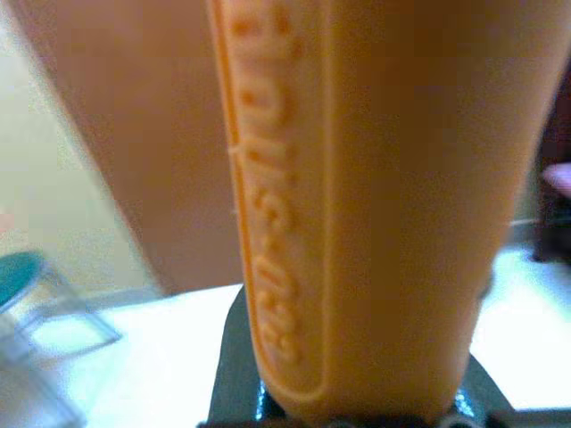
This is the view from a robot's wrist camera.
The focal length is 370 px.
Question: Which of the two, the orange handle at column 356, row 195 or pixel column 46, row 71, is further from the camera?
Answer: Pixel column 46, row 71 lies farther out.

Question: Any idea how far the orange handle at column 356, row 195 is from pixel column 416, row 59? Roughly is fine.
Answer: I get 2cm.

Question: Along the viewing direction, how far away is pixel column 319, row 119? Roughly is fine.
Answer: The depth is 5cm.

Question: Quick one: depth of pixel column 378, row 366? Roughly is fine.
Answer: Its depth is about 6cm.

